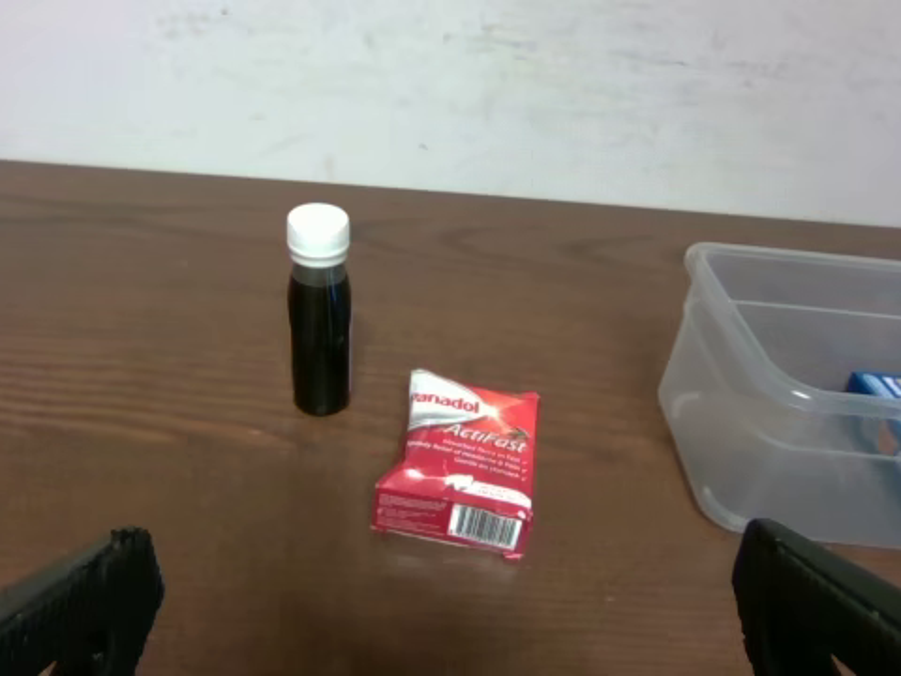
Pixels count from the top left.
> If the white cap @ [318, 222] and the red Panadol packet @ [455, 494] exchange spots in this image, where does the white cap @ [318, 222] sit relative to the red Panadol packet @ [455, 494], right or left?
Right.
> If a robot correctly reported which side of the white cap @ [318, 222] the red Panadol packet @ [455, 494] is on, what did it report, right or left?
Right.
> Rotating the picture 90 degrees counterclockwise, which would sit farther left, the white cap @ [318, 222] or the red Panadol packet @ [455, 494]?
The white cap.
